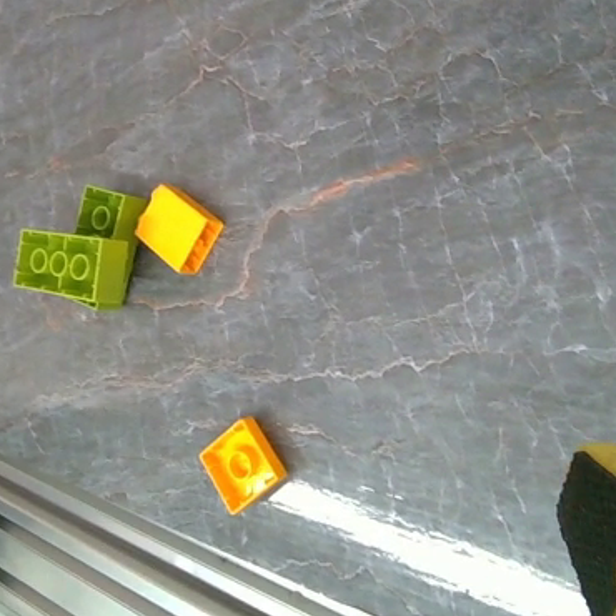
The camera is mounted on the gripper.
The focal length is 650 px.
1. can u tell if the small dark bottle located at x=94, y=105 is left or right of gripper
Not visible
2. How far the fingers are from the long green brick located at x=72, y=265? [m] Digits only.
0.254
3. How far must the fingertips go to be at the flat orange square? [m] Digits only.
0.222
4. Find a tilted orange brick. Give the pixel, then the depth in m.
x=178, y=228, 0.332 meters
